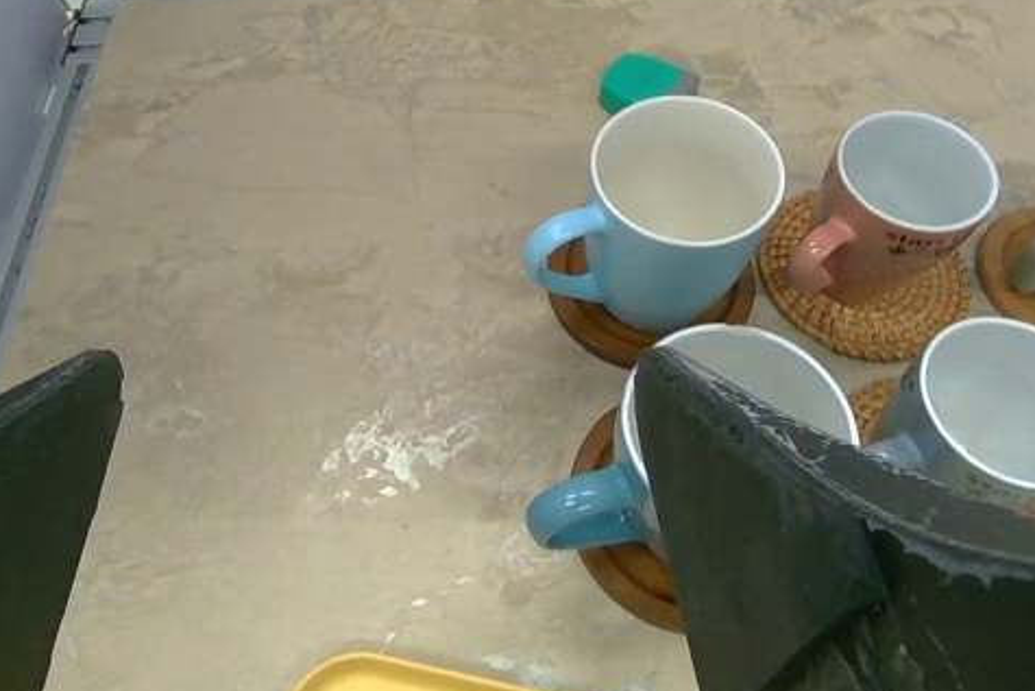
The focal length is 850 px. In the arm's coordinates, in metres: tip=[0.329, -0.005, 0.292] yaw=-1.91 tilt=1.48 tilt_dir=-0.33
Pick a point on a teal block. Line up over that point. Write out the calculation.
Teal block: pixel (648, 79)
Where the gripper would land: (448, 660)
Error right in the picture ≈ 0.133 m
Error up in the picture ≈ 0.313 m
Picture right, in the arm's axes = (cos(yaw), sin(yaw)) = (cos(-1.91), sin(-1.91)) = (-0.333, -0.943)
Picture up, in the arm's axes = (-sin(yaw), cos(yaw)) = (0.943, -0.333)
Move = error right * picture right + error up * picture up = 0.133 * (-0.333, -0.943) + 0.313 * (0.943, -0.333) = (0.251, -0.230) m
Target = tip + move = (0.329, -0.005) + (0.251, -0.230) = (0.580, -0.235) m
Distance to move = sqrt(0.251^2 + (-0.230)^2) = 0.340 m
Lined up already (within 0.02 m)? 0.340 >= 0.02, so no
